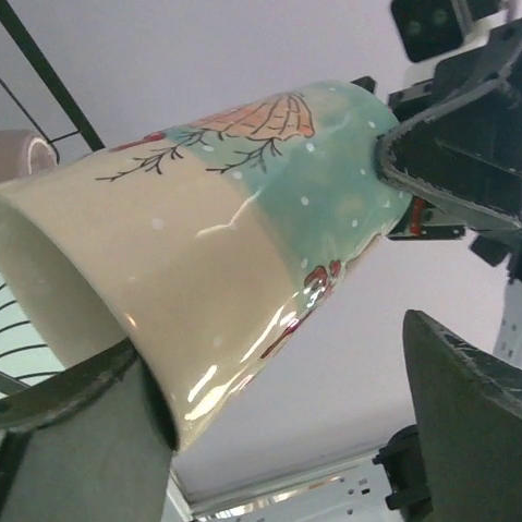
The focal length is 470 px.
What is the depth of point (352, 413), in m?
0.814
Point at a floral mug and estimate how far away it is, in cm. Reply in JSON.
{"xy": [180, 242], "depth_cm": 11.4}
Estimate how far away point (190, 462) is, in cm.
80.8
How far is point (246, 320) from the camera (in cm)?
12.3
